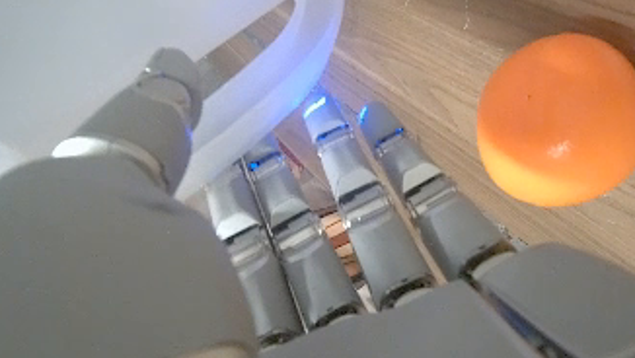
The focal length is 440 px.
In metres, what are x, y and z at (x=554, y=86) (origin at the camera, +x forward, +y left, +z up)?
(0.188, -0.102, 0.036)

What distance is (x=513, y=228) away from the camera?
35.7cm

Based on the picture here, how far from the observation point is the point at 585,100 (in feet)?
0.602

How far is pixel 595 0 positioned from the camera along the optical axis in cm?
20.8

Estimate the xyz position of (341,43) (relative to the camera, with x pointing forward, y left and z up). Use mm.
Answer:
(456, -26, 125)

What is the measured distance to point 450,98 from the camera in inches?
13.43

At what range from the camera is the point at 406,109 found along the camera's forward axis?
410 mm

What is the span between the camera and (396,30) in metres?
0.359

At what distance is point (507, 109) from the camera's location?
0.201 meters

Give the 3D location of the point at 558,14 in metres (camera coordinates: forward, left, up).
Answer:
(0.227, -0.124, 0.077)

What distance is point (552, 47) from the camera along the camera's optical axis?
0.648 feet

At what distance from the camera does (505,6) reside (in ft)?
0.835

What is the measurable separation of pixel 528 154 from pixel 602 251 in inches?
5.45
